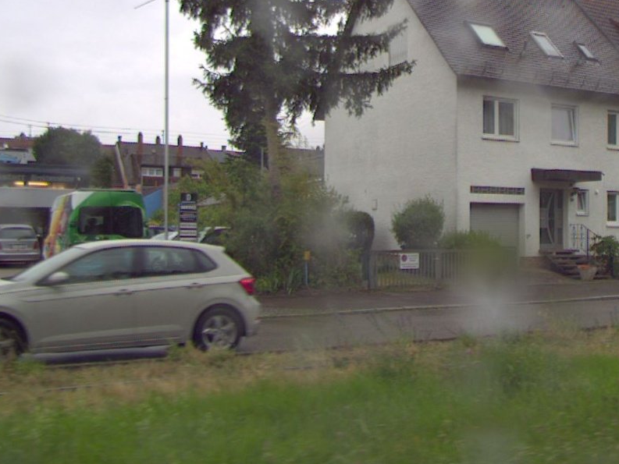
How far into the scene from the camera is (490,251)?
2181 centimetres

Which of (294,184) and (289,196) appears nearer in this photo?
(294,184)

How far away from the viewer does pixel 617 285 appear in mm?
20555

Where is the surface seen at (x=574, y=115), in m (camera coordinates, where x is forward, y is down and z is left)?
(27.01, -4.06, -9.59)

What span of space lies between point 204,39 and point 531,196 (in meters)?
12.5

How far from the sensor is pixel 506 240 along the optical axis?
22147 mm

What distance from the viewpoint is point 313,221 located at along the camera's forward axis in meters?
19.7

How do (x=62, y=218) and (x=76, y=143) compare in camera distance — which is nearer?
(x=62, y=218)

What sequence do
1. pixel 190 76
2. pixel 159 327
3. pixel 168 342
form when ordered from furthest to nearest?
pixel 190 76
pixel 159 327
pixel 168 342

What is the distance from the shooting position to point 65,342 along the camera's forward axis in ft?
29.5

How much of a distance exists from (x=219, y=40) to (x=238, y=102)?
2.09 metres

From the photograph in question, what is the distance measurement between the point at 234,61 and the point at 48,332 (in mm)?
12019

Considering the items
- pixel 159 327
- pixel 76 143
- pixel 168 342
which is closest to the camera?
pixel 168 342

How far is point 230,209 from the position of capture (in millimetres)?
19930

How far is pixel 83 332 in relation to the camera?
9.04 m

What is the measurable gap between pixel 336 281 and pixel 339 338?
10.2 metres

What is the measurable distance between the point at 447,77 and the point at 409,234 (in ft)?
17.2

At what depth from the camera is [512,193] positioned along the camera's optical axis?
84.5ft

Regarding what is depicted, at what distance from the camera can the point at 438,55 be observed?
25.3 metres

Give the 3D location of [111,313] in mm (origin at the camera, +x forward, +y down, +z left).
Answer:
(9177, 913, 2285)

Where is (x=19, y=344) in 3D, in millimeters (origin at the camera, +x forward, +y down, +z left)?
(8808, 1189, 3179)

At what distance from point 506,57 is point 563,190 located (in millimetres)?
5008
